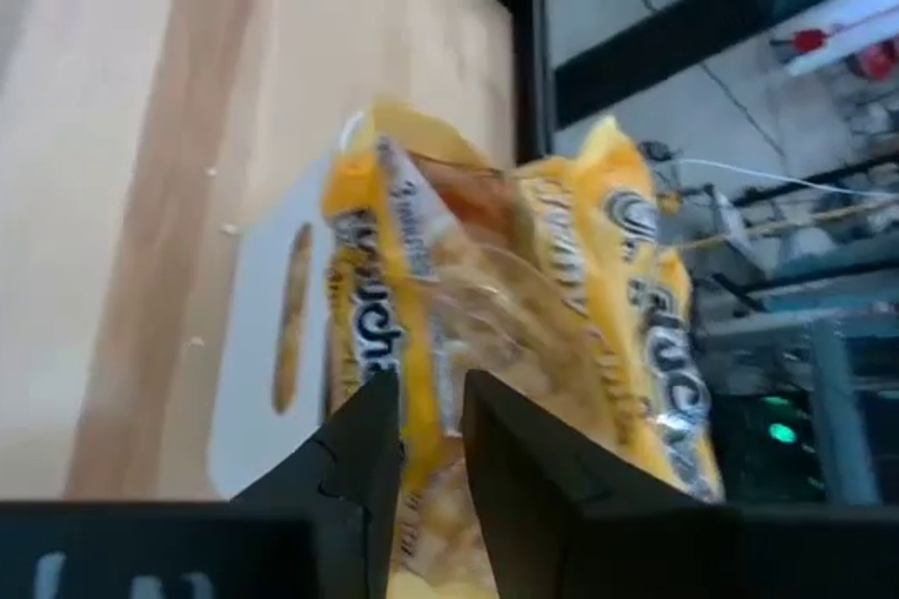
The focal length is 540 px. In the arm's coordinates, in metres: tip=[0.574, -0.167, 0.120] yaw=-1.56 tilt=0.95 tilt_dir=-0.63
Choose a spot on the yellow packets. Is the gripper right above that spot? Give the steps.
Yellow packets: at (392, 333)
Spot straight below the gripper: (210, 437)
Gap right in the image: about 0.015 m
Gap up in the image: about 0.023 m
Image right, in the arm's axes = (cos(yaw), sin(yaw)) = (cos(-1.56), sin(-1.56)) = (0.011, -1.000)
Image up, in the arm's axes = (-sin(yaw), cos(yaw)) = (1.000, 0.011)
Move = gap right * image right + gap up * image up = 0.015 * (0.011, -1.000) + 0.023 * (1.000, 0.011) = (0.023, -0.015) m
New position = tip + move = (0.574, -0.167) + (0.023, -0.015) = (0.597, -0.182) m
Distance to move = sqrt(0.023^2 + (-0.015)^2) = 0.027 m
Lined up (within 0.02 m)? 0.027 >= 0.02, so no
